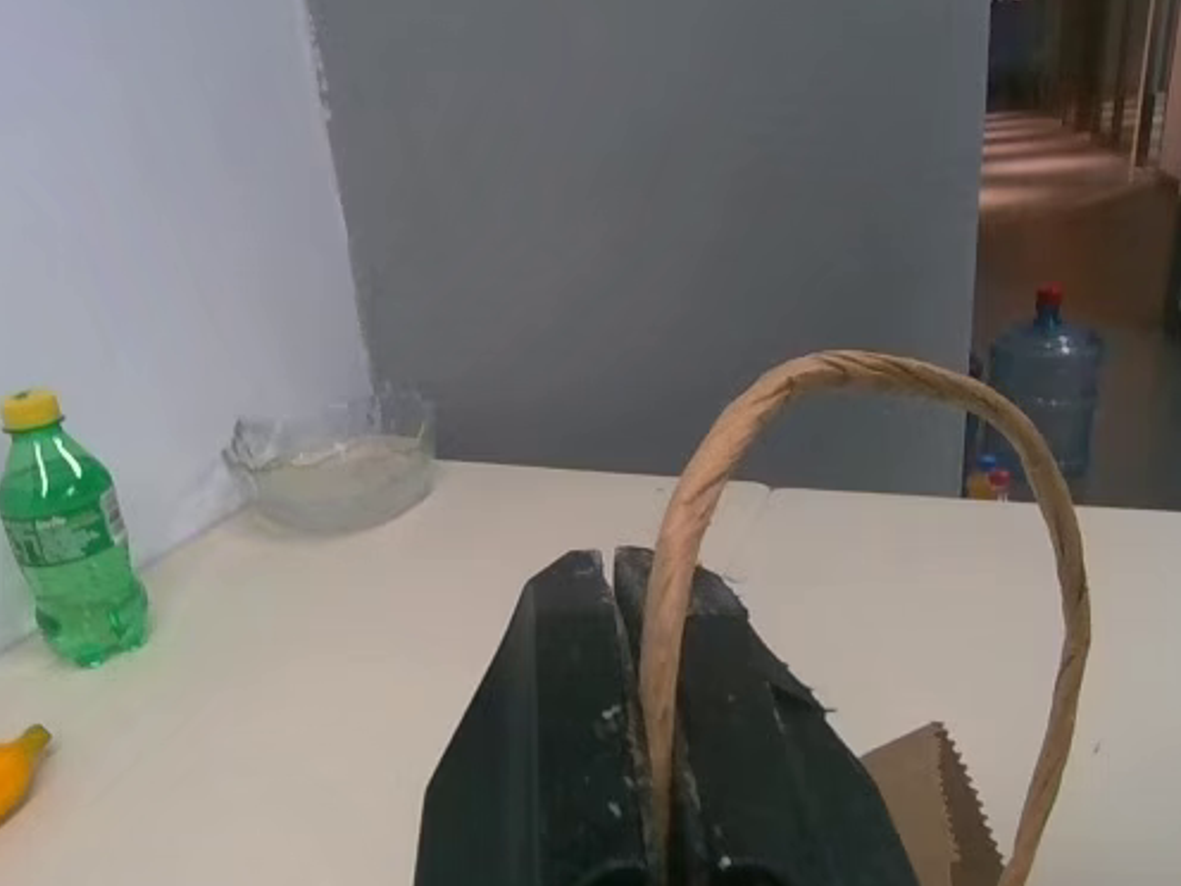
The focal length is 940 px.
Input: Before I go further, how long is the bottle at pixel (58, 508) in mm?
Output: 162
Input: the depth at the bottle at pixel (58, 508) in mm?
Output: 512
